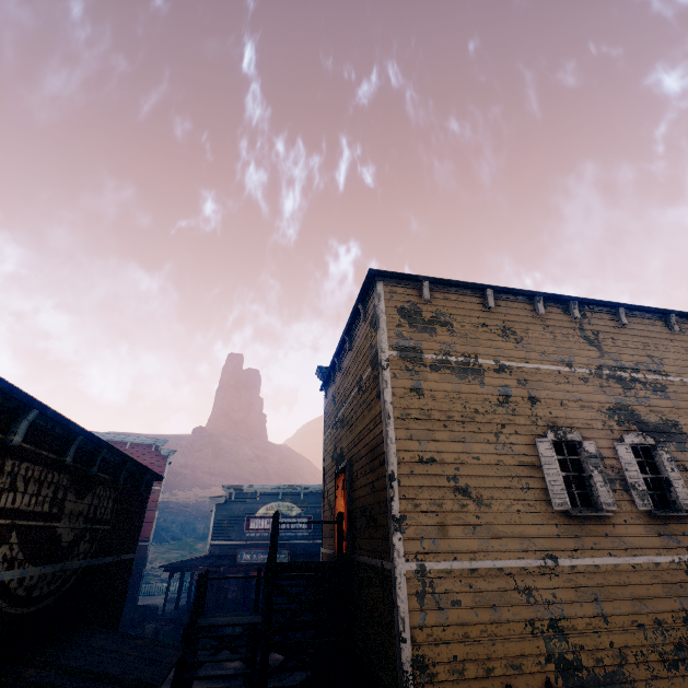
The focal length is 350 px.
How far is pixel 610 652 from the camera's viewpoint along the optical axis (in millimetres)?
5864

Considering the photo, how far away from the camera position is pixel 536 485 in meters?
6.99

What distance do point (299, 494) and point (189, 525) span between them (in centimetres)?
4360

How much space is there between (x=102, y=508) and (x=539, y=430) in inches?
382

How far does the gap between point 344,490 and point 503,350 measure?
623 centimetres

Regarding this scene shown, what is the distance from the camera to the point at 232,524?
26215mm

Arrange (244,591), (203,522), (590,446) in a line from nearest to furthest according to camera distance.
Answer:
(590,446) → (244,591) → (203,522)

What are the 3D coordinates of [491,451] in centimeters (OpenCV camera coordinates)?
(302, 219, 714)

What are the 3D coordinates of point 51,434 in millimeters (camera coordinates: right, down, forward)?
(-4667, 1455, 5612)

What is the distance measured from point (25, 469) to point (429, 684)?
670cm

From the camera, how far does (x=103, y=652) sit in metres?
5.24

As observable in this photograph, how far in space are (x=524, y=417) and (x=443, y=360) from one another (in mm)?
2129

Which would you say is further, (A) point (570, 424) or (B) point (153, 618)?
(B) point (153, 618)

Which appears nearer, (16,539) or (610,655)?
(16,539)

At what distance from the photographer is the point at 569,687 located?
216 inches

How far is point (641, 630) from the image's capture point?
6.11m

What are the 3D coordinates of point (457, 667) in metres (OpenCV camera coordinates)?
(1.74, 4.95, 5.33)

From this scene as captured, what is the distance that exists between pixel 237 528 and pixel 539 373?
25.3 meters

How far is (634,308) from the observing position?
9.93 meters

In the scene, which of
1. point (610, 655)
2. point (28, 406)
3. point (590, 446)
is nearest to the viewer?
point (28, 406)

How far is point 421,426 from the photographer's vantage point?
7.08 meters

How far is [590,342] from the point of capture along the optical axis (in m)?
9.17
